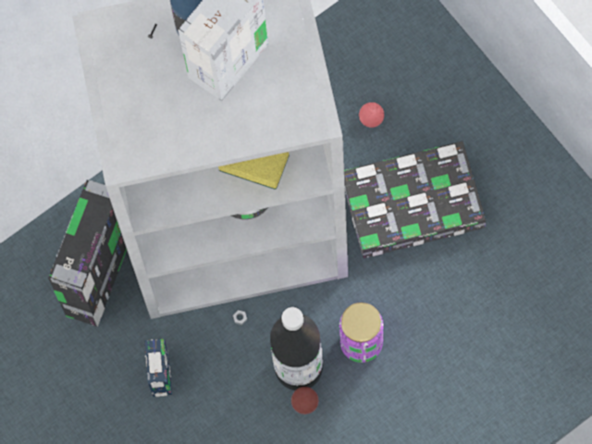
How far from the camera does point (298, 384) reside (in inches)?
147.28

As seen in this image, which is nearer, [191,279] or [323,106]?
[323,106]

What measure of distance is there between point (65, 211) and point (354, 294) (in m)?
0.49

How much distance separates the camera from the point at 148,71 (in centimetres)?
323.7

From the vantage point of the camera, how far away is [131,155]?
3.20 m

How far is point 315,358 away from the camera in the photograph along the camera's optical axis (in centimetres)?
364.8

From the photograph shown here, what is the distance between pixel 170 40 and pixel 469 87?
2.682ft

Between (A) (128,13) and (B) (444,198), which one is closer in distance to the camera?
(A) (128,13)

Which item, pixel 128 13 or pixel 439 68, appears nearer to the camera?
pixel 128 13

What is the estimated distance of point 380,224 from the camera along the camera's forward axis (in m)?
3.82

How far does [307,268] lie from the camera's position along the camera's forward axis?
382.7cm

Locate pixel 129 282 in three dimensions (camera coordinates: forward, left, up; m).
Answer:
(3.846, 0.267, -0.097)

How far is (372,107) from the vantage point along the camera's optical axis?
12.734 feet

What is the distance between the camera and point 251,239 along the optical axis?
3.62m

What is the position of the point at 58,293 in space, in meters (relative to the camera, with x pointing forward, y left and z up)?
(3.697, 0.366, -0.111)

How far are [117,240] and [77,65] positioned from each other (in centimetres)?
111.0

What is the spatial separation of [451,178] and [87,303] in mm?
620
